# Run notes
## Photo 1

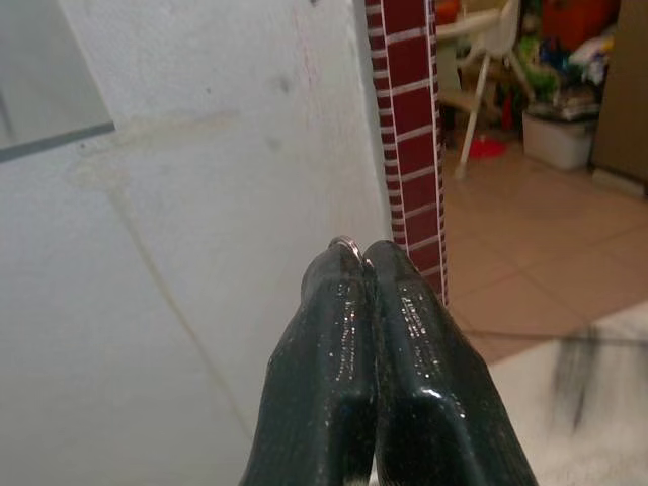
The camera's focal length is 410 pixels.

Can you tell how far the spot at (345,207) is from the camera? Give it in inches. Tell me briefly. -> It's 20.1 inches away.
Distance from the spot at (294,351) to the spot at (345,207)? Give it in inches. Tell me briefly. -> Close to 17.7 inches.
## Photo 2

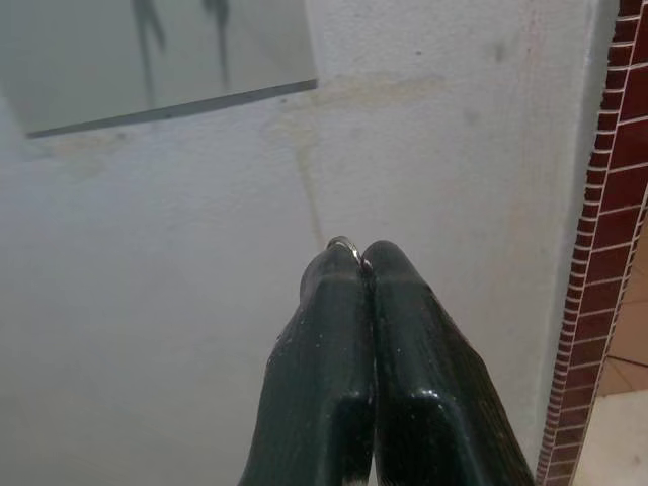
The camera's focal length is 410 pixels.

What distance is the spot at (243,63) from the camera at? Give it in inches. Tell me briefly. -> It's about 15.2 inches away.
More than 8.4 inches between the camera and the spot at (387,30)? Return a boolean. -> true
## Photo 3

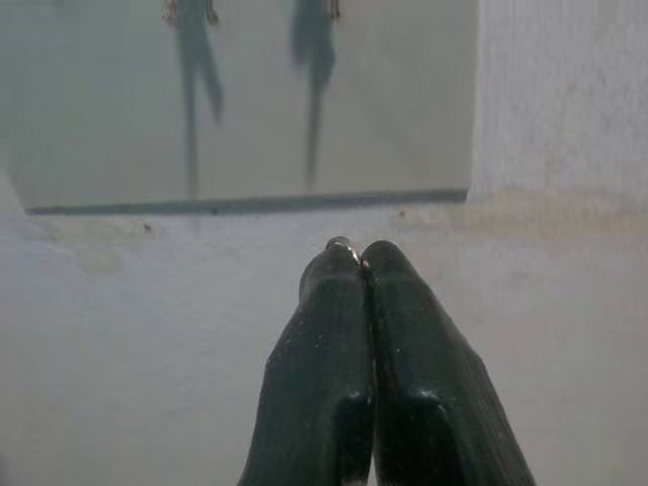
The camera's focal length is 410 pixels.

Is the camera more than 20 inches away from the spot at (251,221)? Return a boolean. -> false
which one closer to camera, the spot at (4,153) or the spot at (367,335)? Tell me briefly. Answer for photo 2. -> That's the spot at (367,335).
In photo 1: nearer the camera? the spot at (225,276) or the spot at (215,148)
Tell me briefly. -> Closer: the spot at (215,148)
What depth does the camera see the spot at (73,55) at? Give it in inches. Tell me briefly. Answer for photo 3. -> Roughly 8.4 inches from the viewpoint.
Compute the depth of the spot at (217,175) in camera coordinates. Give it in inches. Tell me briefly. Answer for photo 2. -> About 17.5 inches from the camera.
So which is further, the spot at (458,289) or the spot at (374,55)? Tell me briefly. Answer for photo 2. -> That would be the spot at (458,289).
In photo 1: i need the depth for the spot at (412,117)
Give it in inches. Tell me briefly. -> Maybe 17.7 inches.
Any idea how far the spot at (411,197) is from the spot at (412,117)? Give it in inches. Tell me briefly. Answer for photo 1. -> 3.8 inches or so.
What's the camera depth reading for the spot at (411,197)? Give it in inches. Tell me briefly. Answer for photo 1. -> Roughly 19.6 inches.
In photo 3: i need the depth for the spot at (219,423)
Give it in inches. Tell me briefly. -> The spot at (219,423) sits about 13.6 inches away.
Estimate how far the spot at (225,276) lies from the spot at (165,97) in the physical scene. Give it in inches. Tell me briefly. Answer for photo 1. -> Somewhere around 8.6 inches.
